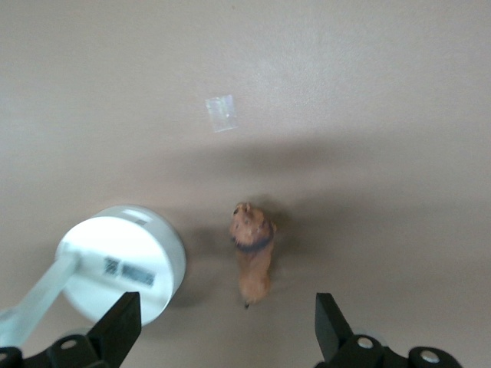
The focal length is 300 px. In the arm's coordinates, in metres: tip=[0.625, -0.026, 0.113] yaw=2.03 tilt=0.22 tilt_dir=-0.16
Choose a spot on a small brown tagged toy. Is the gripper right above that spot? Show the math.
Small brown tagged toy: at (251, 230)
Where the gripper would land: (243, 251)
Offset right in the image: about 0.006 m
Offset up in the image: about 0.017 m
Image right, in the arm's axes = (cos(yaw), sin(yaw)) = (cos(2.03), sin(2.03)) = (-0.443, 0.896)
Image up, in the arm's axes = (-sin(yaw), cos(yaw)) = (-0.896, -0.443)
Move = offset right * image right + offset up * image up = 0.006 * (-0.443, 0.896) + 0.017 * (-0.896, -0.443) = (-0.018, -0.002) m
New position = tip + move = (0.625, -0.026) + (-0.018, -0.002) = (0.607, -0.028) m
Distance to move = sqrt((-0.018)^2 + (-0.002)^2) = 0.018 m
Lined up (within 0.02 m)? 0.018 < 0.02, so yes
